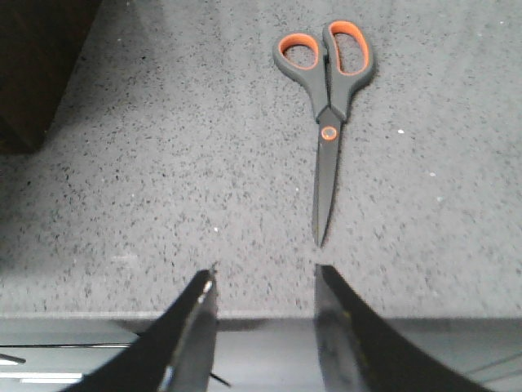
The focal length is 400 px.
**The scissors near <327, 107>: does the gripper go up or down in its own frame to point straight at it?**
Up

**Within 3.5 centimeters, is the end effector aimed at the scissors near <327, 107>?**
No

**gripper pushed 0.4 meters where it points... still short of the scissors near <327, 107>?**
No

